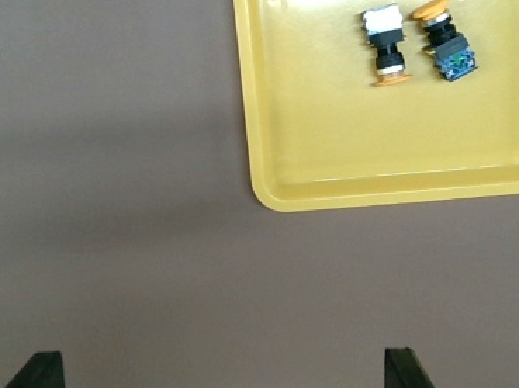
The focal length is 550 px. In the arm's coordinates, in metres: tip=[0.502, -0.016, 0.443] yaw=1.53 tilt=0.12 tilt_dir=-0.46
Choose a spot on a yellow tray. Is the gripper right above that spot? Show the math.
Yellow tray: pixel (298, 104)
Where the gripper would land: (265, 128)
Gap right in the image ≈ 0.036 m
Gap up in the image ≈ 0.024 m
Image right, in the arm's axes = (cos(yaw), sin(yaw)) = (cos(1.53), sin(1.53)) = (0.041, 0.999)
Image up, in the arm's axes = (-sin(yaw), cos(yaw)) = (-0.999, 0.041)
Move = gap right · image right + gap up · image up = 0.036 · (0.041, 0.999) + 0.024 · (-0.999, 0.041) = (-0.022, 0.037) m
New position = tip + move = (0.502, -0.016) + (-0.022, 0.037) = (0.480, 0.021) m
Length of the move = √((-0.022)² + 0.037²) = 0.043 m
Lined up (within 0.02 m)? 0.043 ≥ 0.02, so no
